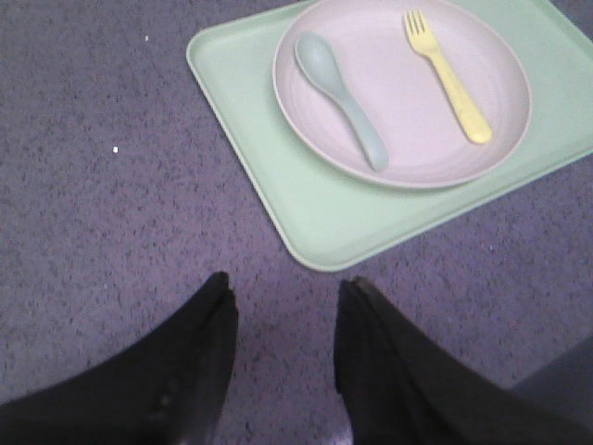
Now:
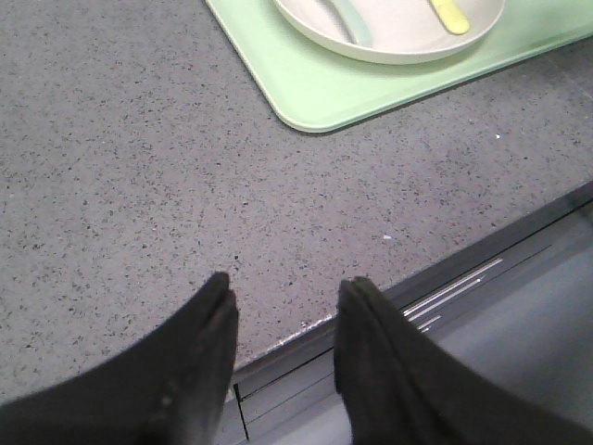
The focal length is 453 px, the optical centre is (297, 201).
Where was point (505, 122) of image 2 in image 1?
[527, 250]
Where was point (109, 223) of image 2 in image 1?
hidden
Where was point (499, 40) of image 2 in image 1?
[521, 144]
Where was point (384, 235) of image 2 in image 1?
hidden
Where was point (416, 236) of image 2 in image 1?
hidden
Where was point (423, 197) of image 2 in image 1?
hidden
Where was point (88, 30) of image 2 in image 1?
[87, 141]
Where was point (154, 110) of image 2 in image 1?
[159, 244]
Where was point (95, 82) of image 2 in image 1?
[96, 209]
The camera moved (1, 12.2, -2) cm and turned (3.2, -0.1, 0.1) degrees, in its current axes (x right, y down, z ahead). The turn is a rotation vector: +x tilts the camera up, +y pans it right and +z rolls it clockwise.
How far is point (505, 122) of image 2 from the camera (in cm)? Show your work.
In image 1: (527, 250)
Lens distortion: small
Without the rotation = (527, 250) rotated by (-3.2, 0.1, -0.1) degrees = (530, 275)
Parallax in y = 275 - 122 = 153 px
Pixels from centre = 275 - 201 = 74 px
Depth = (focal length · move down - pixels from centre · move ahead) / parallax = (453 · 12.2 - 74 · (-2)) / 153 = (5526.6 - (-148)) / 153 = 5674.6 / 153 = 37.1 cm
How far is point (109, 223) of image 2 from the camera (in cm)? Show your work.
In image 1: hidden, so can't triangulate
Depth ≈ 30.5 cm
